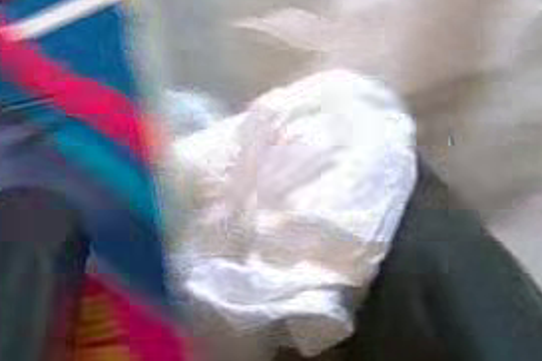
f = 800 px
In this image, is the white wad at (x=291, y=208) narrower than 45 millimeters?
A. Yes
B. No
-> A
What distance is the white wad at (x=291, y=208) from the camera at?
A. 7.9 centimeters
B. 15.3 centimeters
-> A
